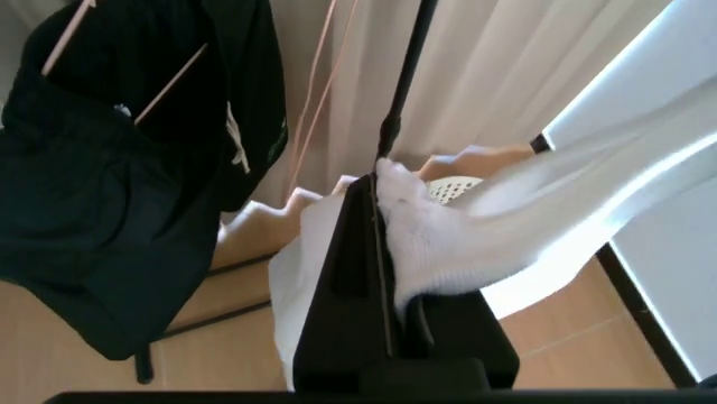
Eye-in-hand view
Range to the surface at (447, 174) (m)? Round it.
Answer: 1.60 m
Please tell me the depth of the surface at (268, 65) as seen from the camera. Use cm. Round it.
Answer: 62 cm
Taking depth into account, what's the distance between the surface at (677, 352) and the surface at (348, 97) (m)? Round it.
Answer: 1.44 m
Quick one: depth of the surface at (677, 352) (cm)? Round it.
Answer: 129 cm
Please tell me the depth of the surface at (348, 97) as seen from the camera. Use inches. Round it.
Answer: 39 in
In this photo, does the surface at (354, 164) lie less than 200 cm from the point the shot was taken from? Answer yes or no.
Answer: yes
